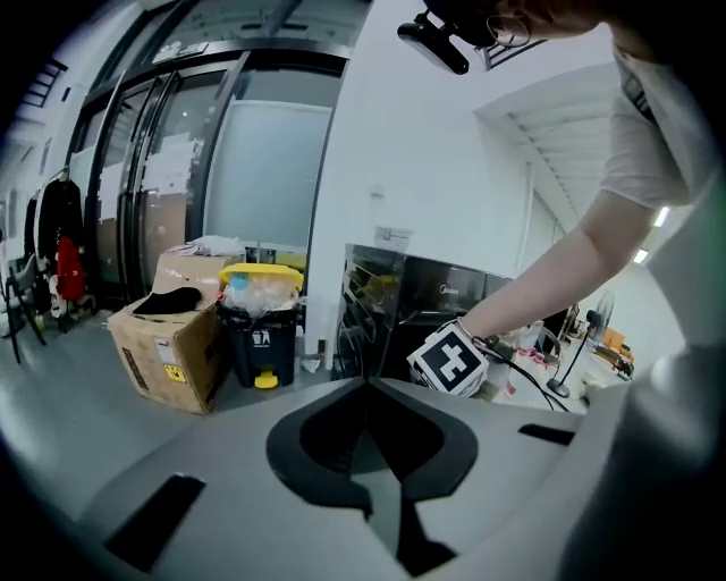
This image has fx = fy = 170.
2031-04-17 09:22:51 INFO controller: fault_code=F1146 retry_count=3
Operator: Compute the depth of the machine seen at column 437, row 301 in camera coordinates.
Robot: 31.6cm
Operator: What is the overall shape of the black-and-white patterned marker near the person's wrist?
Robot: It is shaped like a cube.
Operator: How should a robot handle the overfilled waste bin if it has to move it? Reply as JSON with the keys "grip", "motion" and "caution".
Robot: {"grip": "hold the sturdy sides of the bin's body", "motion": "keep it upright and move slowly", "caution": "avoid spilling the contents piled at the top"}
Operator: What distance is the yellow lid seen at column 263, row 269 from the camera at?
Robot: 70.1cm
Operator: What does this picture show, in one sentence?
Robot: A wide-angle view of an indoor workspace shows a person reaching down beside a shiny black appliance, with a full waste bin and a cardboard box near glass doors.
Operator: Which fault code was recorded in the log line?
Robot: F1146
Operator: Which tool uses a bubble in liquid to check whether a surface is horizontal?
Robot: A spirit level
